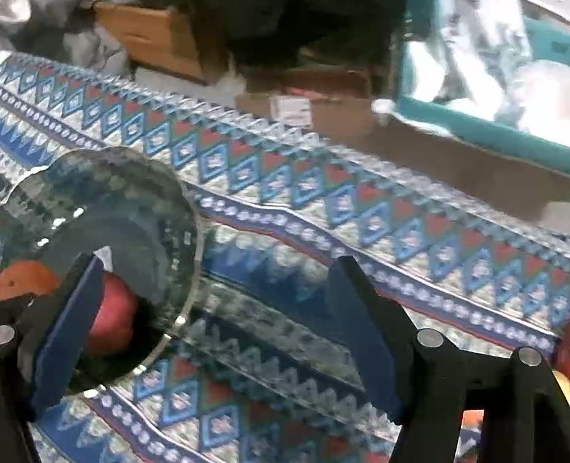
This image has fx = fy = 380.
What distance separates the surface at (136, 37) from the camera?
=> Approximately 80.2cm
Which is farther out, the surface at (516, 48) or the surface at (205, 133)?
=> The surface at (516, 48)
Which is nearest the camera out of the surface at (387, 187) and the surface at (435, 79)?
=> The surface at (387, 187)
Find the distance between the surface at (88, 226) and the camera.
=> Approximately 34.1cm
